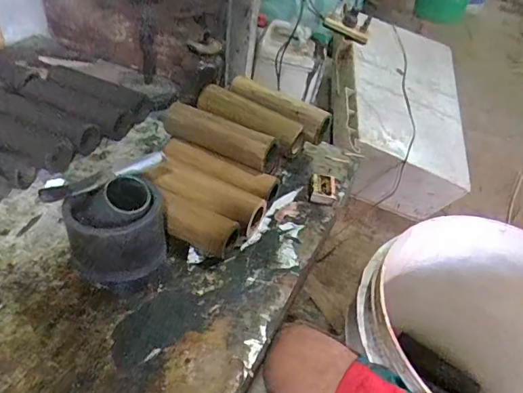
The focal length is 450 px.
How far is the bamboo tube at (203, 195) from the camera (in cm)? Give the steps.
Edges: (162, 164), (260, 220)
Actual size ≈ 15.5 cm
Size in pixels = √((260 - 162)² + (220 - 164)²) = 113 px
Distance = focal length · actual size / size in pixels = 450 · 15.5 / 113 = 61.7 cm
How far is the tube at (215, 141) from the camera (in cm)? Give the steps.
Edges: (166, 115), (279, 160)
Actual size ≈ 17.7 cm
Size in pixels = √((279 - 166)² + (160 - 115)²) = 122 px
Distance = focal length · actual size / size in pixels = 450 · 17.7 / 122 = 65.3 cm
